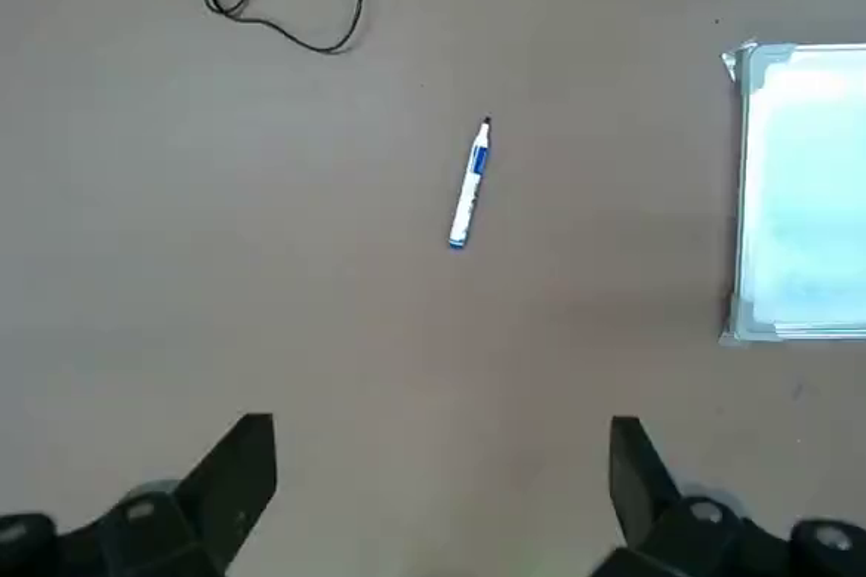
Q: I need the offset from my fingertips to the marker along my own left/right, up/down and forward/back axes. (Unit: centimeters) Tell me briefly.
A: Head 0.6 centimeters right, 9.3 centimeters up and 43.8 centimeters forward.
